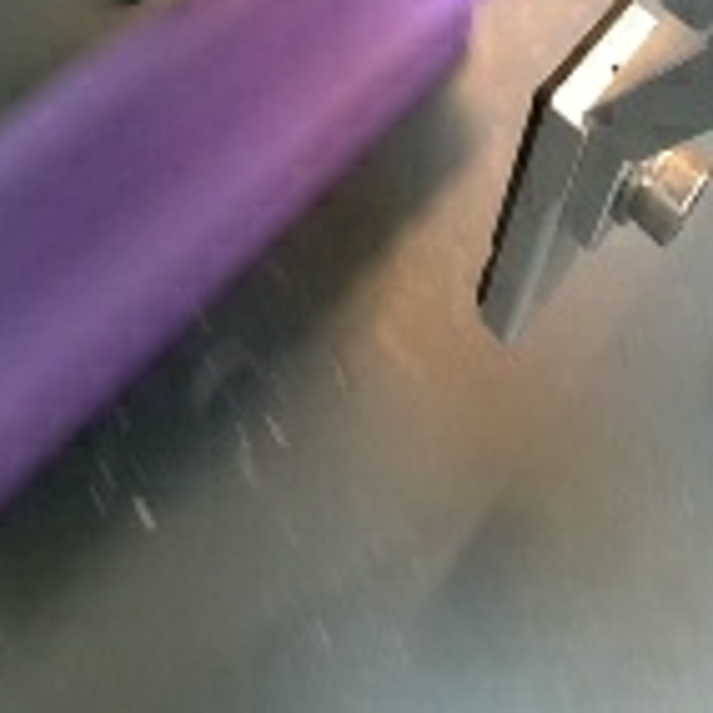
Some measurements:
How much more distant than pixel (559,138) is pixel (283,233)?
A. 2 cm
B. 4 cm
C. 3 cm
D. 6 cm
D

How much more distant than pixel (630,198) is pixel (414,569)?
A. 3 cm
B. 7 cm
A

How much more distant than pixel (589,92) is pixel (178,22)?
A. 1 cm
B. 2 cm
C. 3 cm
C

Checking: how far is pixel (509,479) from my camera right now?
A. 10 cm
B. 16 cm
B

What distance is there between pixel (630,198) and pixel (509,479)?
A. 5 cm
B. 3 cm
A

